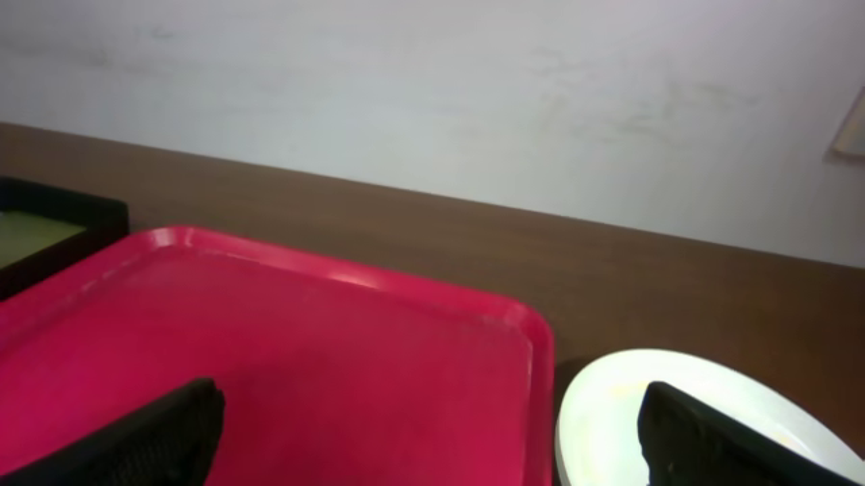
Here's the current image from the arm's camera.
[request] Identify whether the red tray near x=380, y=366 is left or right of the gripper in the image. Reply in plain English.
[reply] I'm going with left.
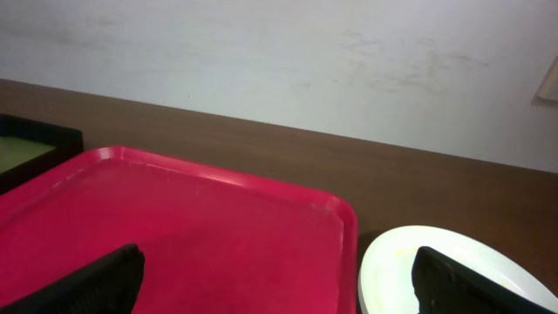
[request] Identify whether the white plate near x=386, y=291 is left or right of the gripper in the image. Reply in plain English.
[reply] I'm going with right.
